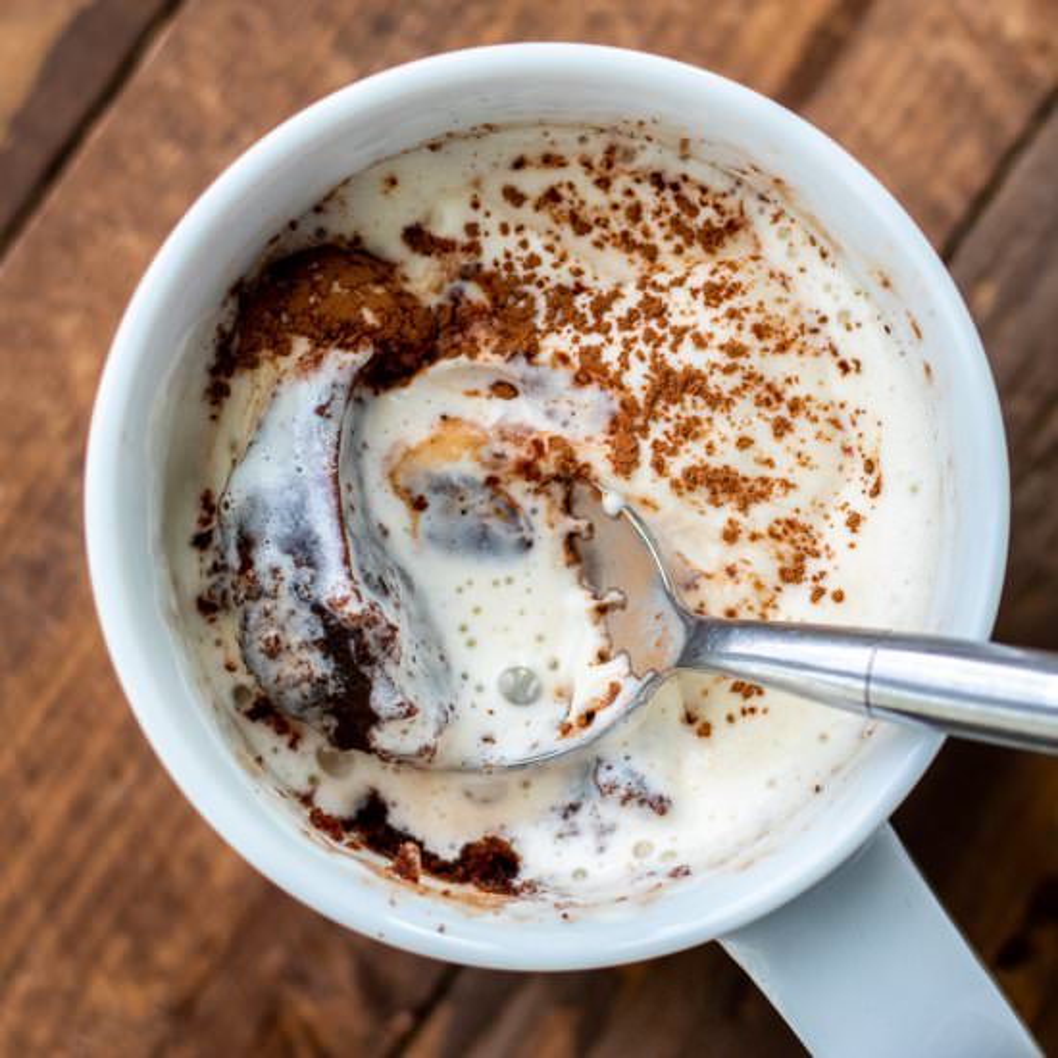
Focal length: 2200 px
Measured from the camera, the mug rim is 20 centimetres away.
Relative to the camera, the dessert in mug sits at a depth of 22 centimetres.
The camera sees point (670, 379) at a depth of 21 centimetres.
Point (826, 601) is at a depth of 21 centimetres.
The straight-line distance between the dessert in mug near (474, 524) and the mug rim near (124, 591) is 4 centimetres.
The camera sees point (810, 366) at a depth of 21 centimetres.
